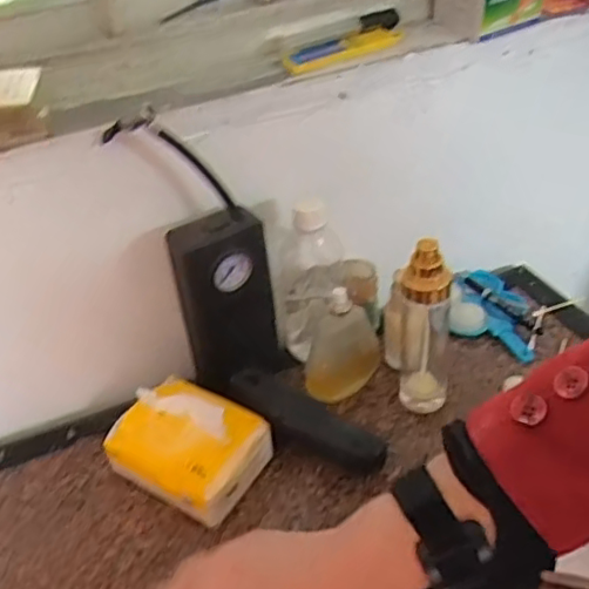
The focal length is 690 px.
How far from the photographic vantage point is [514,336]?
0.71 m

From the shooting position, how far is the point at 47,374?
2.302 feet

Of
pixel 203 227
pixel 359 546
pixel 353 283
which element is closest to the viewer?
pixel 359 546

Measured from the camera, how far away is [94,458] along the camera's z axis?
0.64 metres

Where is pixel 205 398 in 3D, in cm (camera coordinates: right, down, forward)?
(-7.6, 8.8, 59.9)

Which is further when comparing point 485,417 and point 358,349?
point 358,349

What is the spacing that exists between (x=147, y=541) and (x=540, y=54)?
1.940 feet

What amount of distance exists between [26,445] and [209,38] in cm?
42.1

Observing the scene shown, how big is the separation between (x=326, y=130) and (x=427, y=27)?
149 mm

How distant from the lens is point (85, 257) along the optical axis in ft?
2.13

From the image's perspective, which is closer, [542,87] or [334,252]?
[334,252]

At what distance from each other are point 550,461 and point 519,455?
0.048 ft

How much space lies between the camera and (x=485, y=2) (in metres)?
0.63

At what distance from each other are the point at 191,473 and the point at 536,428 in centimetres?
29.8

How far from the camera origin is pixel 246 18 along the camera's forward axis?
66.1 centimetres

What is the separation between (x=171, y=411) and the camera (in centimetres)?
58.8

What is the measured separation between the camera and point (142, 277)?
687 millimetres

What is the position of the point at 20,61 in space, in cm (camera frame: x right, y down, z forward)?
(-24.4, -20.7, 60.3)

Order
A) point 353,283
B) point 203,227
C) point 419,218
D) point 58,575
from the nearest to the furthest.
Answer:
point 58,575 → point 203,227 → point 353,283 → point 419,218

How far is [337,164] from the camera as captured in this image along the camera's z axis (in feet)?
2.31

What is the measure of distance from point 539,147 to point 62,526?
0.68m

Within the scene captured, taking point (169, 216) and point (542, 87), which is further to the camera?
point (542, 87)

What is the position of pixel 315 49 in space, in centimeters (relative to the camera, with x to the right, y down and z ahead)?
(1.9, -22.8, 63.0)
